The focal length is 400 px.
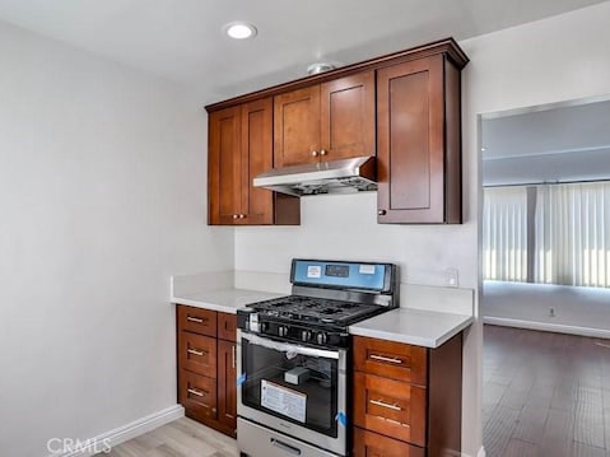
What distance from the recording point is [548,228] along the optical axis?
21.0ft

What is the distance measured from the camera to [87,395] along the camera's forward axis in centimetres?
245

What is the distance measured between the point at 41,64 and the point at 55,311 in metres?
1.44

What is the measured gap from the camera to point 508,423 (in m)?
3.16

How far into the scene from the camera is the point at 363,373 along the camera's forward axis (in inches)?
82.7

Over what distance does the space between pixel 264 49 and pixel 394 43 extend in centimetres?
78

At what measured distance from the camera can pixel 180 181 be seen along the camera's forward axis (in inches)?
121

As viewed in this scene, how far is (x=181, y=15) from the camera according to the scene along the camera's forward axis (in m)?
2.05

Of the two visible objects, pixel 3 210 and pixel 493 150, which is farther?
pixel 493 150

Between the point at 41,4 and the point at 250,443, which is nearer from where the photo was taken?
the point at 41,4

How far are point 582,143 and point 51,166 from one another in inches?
221

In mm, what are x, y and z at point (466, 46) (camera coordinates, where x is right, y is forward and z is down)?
(945, 2454, -1072)

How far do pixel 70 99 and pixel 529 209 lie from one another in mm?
6416

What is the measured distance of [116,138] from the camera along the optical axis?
8.60 feet

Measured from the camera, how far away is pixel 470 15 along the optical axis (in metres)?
2.16

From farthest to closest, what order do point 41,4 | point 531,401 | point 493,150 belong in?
point 493,150 > point 531,401 > point 41,4

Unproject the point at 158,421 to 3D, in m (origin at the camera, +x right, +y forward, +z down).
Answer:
(-1.06, 2.85, 1.39)

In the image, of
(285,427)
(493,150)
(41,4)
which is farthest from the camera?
(493,150)

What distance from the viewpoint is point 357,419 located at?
6.91 ft

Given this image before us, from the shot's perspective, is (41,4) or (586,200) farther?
(586,200)

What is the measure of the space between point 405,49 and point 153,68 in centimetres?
167

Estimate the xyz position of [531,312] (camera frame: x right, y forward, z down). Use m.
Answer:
(3.43, 6.41, 1.28)

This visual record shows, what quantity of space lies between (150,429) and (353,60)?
2900 millimetres
